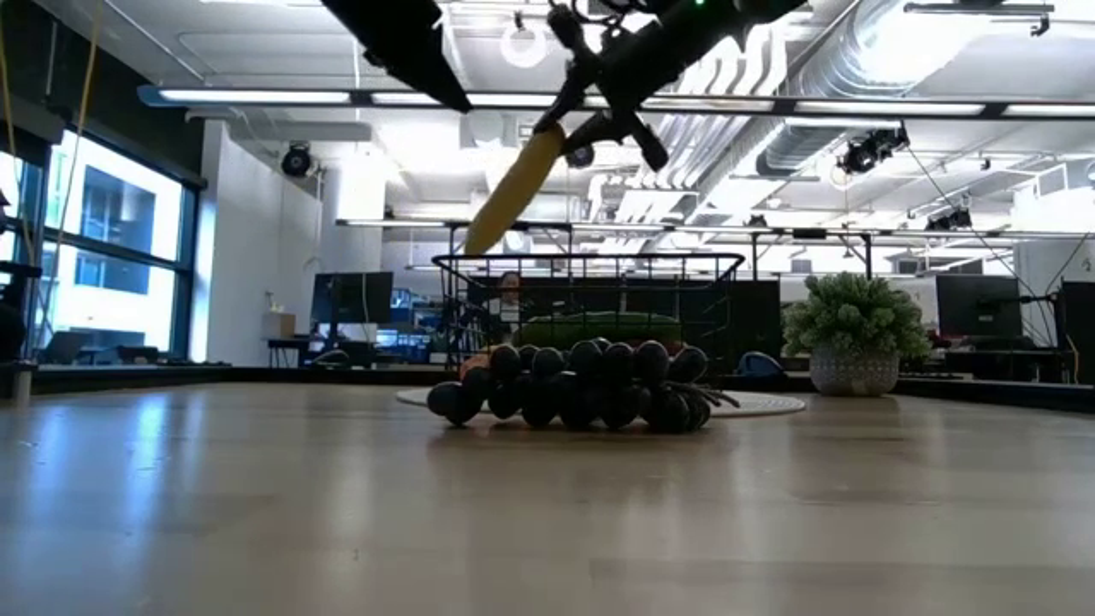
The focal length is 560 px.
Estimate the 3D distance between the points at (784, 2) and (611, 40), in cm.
16.3
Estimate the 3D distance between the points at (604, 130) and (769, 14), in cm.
18.0
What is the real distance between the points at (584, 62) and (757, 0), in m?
0.160
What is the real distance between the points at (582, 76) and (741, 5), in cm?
15.8
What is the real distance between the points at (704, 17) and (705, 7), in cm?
0.8
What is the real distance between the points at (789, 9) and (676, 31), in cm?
11.2
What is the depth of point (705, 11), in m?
0.496
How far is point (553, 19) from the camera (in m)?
0.499
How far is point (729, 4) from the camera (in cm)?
49.6
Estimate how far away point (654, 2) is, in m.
0.545
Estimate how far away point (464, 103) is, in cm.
51.2
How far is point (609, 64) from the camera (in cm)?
53.5
